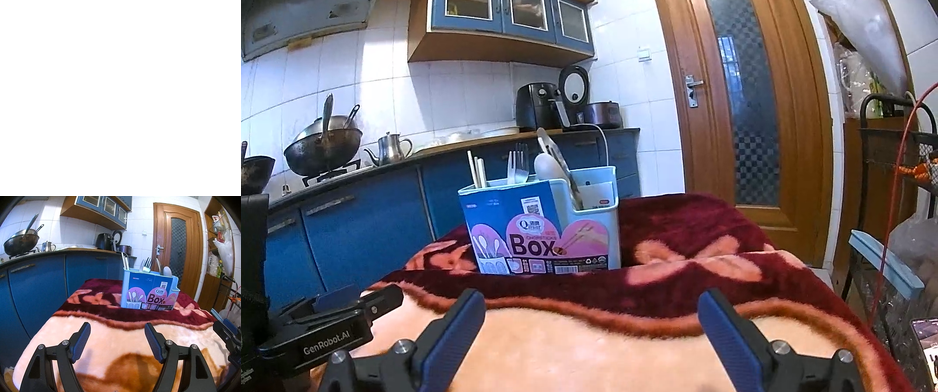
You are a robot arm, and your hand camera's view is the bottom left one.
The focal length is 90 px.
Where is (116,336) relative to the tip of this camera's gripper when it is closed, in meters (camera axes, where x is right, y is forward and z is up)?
(-0.003, 0.040, -0.037)

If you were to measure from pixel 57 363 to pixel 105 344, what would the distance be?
0.309 feet

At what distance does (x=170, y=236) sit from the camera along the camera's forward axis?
103.3 centimetres

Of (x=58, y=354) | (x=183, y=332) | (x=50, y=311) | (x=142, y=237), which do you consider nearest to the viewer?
(x=58, y=354)

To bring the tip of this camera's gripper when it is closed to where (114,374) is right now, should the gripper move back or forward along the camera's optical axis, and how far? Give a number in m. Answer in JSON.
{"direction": "back", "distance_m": 0.031}

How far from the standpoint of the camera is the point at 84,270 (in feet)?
2.148

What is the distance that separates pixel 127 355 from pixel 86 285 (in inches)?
14.91

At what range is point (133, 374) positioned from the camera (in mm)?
100

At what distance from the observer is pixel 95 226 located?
3.568 feet

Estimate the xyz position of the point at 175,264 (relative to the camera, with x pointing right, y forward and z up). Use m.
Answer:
(0.890, 1.184, 0.544)

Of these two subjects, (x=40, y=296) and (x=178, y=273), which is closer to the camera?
(x=40, y=296)

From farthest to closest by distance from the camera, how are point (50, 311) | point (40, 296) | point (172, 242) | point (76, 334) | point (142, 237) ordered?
point (142, 237) → point (172, 242) → point (50, 311) → point (40, 296) → point (76, 334)

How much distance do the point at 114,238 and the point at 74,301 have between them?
1.411 m

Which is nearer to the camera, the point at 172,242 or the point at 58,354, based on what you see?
the point at 58,354

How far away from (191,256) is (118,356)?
1.610 m

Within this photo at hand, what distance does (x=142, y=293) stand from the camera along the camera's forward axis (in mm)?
247

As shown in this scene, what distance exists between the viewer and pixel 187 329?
18.7 centimetres

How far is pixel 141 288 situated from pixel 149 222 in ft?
5.241

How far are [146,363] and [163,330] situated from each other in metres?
0.099

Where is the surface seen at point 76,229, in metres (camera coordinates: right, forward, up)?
(-0.544, 0.871, 0.903)

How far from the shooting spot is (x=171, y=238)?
1.043m

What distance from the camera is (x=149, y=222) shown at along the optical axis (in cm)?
110.2

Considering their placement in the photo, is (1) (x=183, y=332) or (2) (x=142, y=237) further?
(2) (x=142, y=237)

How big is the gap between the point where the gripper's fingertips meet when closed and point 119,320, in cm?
8.7

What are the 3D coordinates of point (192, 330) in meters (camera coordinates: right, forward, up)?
(0.199, 0.179, -0.083)

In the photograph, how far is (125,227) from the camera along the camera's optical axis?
1300 millimetres

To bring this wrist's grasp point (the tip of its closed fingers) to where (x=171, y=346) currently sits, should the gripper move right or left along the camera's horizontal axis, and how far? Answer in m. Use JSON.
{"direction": "right", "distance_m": 0.044}
